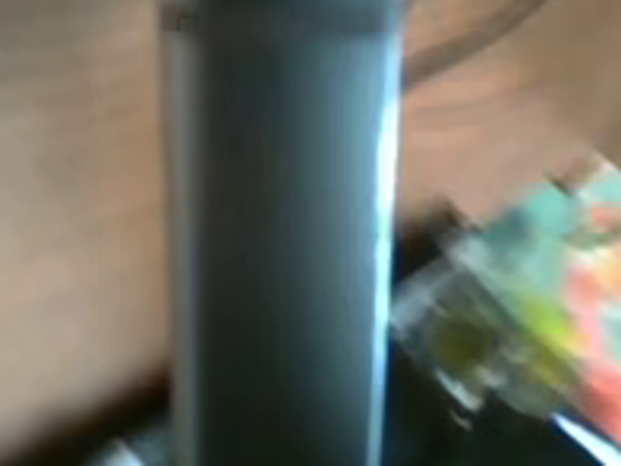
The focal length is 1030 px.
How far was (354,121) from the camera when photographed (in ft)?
0.163

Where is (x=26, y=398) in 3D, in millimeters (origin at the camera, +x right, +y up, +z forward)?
(-83, -48, 299)

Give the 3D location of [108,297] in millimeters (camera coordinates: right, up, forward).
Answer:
(-58, -18, 291)

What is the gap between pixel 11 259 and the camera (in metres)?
0.230

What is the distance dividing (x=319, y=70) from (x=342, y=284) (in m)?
0.011

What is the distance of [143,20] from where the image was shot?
0.202m

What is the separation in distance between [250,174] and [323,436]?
0.015 metres

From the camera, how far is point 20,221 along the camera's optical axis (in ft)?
0.729

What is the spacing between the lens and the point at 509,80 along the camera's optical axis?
0.466 m

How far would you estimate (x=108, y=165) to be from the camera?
233 mm

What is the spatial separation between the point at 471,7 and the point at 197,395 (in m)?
0.312

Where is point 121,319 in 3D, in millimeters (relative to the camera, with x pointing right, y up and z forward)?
(-58, -26, 313)

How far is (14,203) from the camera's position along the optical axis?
0.214m

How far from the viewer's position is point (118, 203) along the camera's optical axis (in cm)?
25.2

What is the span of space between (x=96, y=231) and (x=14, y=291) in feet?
0.083

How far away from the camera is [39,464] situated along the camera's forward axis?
350 millimetres
